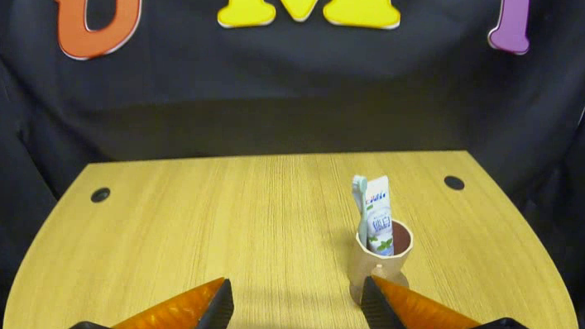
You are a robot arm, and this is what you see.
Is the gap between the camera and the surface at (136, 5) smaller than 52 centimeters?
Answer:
Yes
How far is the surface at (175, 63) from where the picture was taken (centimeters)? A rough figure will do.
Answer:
Roughly 39 centimeters
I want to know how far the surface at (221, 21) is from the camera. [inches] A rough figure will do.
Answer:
Roughly 14 inches
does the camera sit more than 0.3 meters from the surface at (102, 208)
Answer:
Yes
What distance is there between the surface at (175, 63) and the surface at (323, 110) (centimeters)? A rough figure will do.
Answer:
Roughly 28 centimeters
